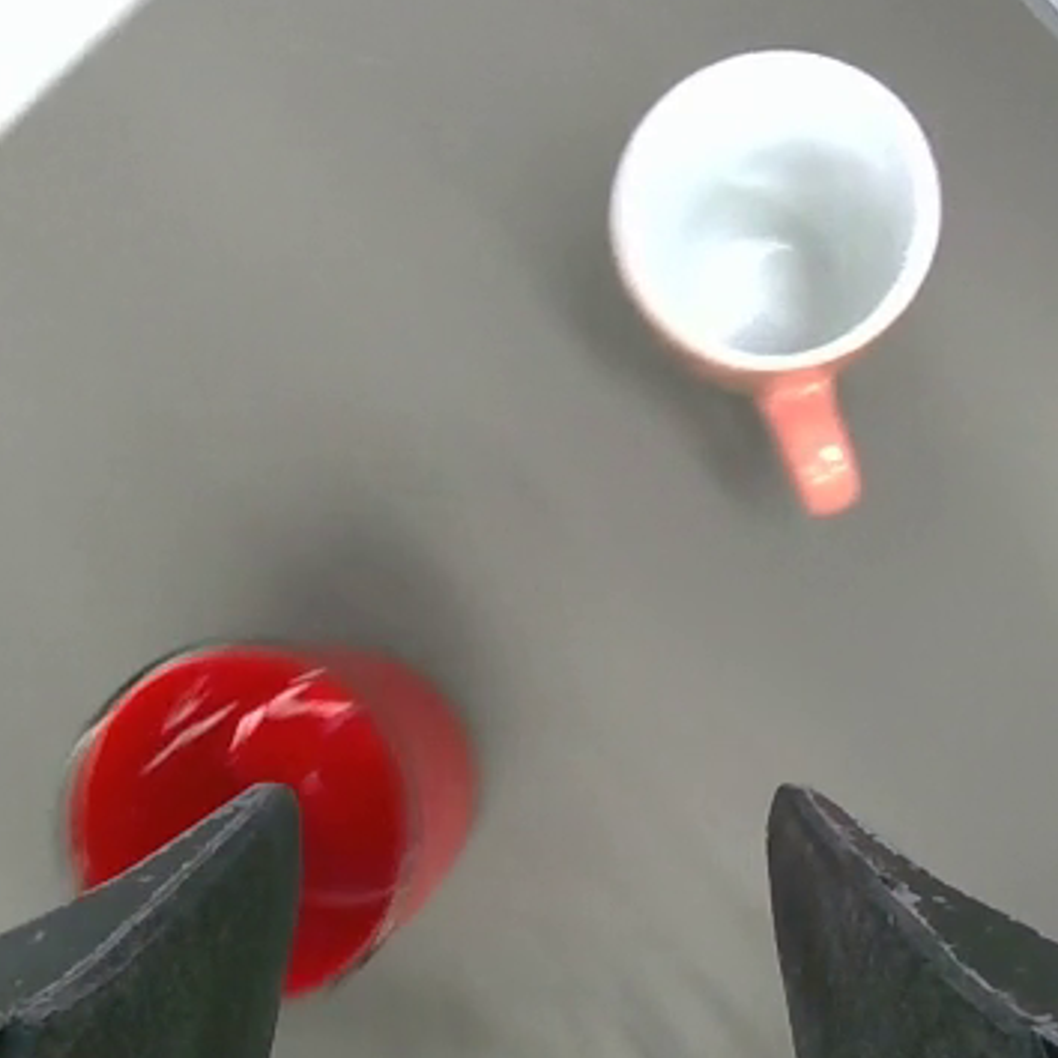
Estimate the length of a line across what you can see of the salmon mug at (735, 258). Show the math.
Real size ≈ 6.8 cm
Edge pixels: (607, 218), (903, 312)
Size in pixels = sqrt((903 - 607)^2 + (312 - 218)^2) = 311 px
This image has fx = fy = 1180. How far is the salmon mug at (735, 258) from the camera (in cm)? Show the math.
Depth = focal length * real size / size in pixels = 1180 * 6.8 / 311 = 25.8 cm
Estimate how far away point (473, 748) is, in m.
0.354
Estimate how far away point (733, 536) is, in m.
0.342
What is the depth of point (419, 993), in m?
0.357
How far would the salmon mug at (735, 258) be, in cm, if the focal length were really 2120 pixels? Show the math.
Depth = focal length * real size / size in pixels = 2120 * 6.8 / 311 = 46.4 cm
